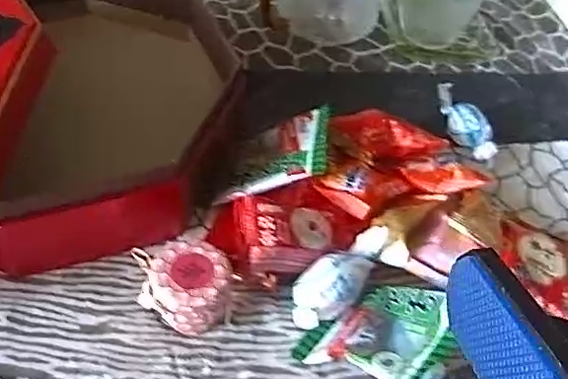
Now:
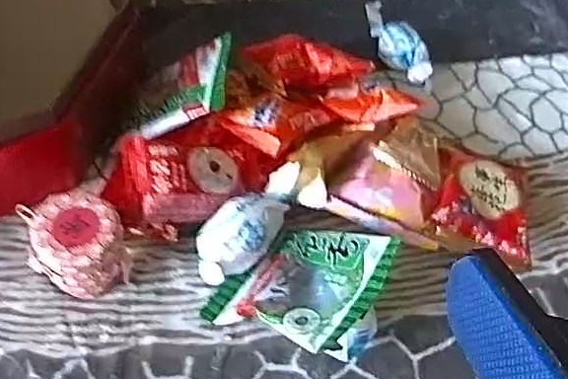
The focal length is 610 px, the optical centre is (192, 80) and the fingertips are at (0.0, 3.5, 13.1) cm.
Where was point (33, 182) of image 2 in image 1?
[142, 226]
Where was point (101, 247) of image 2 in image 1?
[215, 290]
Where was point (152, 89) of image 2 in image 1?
[251, 150]
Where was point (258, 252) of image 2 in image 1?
[346, 302]
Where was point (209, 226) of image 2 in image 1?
[305, 277]
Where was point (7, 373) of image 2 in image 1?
out of view
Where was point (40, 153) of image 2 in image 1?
[155, 202]
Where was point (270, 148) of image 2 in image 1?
[358, 212]
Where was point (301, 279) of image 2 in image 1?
[385, 327]
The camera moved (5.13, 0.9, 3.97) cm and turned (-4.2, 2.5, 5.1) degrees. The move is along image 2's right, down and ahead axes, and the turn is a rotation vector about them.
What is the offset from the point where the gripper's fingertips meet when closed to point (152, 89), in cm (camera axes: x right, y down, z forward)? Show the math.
In image 1: (251, 150)
Lens distortion: small
Corrected for the turn = (251, 150) rotated by (4.2, -2.5, -5.1) degrees = (228, 101)
Parallax in x = 228 − 152 = 76 px
Pixels from centre = 228 − 192 = 36 px
Depth = (focal length × move right − pixels from centre × move ahead) / parallax = (610 × 5.13 − 36 × 3.97) / 76 = (3129.3 − 142.92) / 76 = 2986.38 / 76 = 39.3 cm
Right of the camera = (x − centre x) × depth / focal length = (152 − 192) × 39.3 / 610 = -2.6 cm
Down from the camera = (y − centre y) × depth / focal length = (89 − 80) × 39.3 / 610 = 0.6 cm
Offset = (right, down, depth) − fingertips = (-2.6, 0.6, 39.3) − (0.0, 3.5, 13.1) = (-2.6, -2.9, 26.2) cm
Between the fingers? no
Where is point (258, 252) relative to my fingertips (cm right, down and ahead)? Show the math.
In image 1: (346, 302)
Lens distortion: too large to triangulate
Depth by eye ≈ 30.6 cm
Right of the camera ≈ 3.5 cm
Down from the camera ≈ 8.9 cm
Offset = (right, down, depth) − fingertips = (3.5, 8.9, 30.6) − (0.0, 3.5, 13.1) = (3.5, 5.4, 17.5) cm
Between the fingers? no
